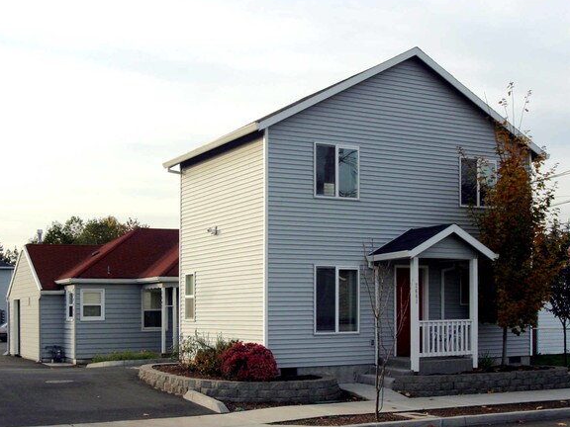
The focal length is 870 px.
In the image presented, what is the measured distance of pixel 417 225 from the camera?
21.4 metres

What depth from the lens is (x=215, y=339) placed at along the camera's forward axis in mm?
21479

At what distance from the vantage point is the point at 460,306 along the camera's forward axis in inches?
863

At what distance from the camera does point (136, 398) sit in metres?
17.7

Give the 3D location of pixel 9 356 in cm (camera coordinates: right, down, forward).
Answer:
(-1128, 587, 3477)

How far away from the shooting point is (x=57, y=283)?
30802 millimetres

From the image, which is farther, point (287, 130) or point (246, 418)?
point (287, 130)

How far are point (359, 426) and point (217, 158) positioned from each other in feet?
30.6

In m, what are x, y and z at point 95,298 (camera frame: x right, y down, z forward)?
(-6.59, 2.98, 29.76)

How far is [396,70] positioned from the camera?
21282 mm

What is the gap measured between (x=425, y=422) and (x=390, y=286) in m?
5.93

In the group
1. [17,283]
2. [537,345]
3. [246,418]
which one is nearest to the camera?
[246,418]

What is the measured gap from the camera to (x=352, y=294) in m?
20.5

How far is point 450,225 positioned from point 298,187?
11.4 feet

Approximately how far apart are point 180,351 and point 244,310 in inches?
99.5

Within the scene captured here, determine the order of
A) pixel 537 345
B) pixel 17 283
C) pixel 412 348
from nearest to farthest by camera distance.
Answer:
pixel 412 348 < pixel 537 345 < pixel 17 283

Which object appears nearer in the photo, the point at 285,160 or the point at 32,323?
the point at 285,160

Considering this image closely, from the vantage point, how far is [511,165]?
68.4 ft

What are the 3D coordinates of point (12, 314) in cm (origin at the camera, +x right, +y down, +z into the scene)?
(-1175, 438, 3660)

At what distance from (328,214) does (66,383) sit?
23.9 feet

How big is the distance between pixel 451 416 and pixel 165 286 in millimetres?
14818

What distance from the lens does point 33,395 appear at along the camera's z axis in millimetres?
17798
